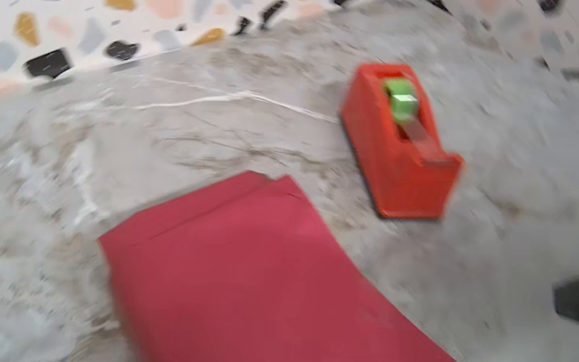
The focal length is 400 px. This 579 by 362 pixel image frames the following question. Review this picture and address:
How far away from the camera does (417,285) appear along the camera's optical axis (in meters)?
0.366

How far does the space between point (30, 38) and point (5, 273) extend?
0.295 meters

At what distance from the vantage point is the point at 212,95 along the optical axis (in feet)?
1.599

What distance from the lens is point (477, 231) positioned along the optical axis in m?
0.424

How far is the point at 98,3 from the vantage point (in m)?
0.468

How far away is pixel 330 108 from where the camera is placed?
1.679 feet

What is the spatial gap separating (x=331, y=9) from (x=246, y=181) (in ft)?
1.760

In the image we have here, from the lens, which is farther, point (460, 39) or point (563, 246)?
point (460, 39)

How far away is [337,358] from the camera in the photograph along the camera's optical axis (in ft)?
0.739

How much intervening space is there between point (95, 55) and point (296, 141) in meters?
0.297

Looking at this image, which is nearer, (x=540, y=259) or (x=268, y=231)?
(x=268, y=231)

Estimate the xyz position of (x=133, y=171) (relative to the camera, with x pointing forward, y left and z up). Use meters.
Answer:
(0.381, 0.159, 0.008)

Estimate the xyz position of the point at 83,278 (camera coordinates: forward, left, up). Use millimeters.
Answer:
(297, 167, -75)

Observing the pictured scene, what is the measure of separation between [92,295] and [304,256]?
0.559 feet

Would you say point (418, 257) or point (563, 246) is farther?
point (563, 246)

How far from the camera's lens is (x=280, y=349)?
22.0cm

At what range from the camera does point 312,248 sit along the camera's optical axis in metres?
0.266

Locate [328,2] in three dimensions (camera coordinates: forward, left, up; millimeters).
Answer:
(722, -58, 287)

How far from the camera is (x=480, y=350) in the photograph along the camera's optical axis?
341 millimetres

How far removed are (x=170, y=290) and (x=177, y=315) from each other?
1.5 cm

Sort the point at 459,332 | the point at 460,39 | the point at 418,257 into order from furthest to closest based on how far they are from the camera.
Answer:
the point at 460,39
the point at 418,257
the point at 459,332

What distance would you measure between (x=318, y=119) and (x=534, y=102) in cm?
28.9

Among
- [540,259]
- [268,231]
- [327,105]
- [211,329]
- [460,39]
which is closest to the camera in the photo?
[211,329]
